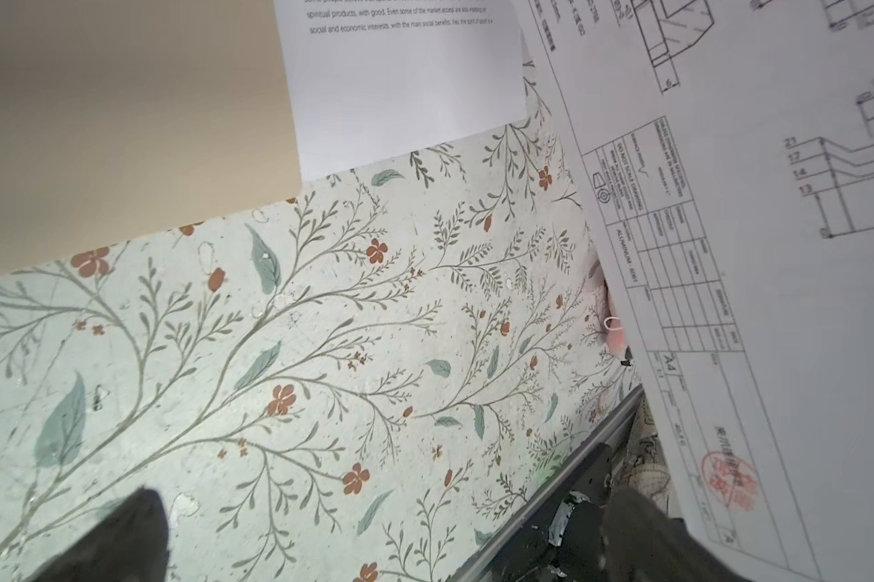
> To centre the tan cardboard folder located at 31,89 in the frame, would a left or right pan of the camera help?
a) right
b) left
b)
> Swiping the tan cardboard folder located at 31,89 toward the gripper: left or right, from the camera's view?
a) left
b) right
b)
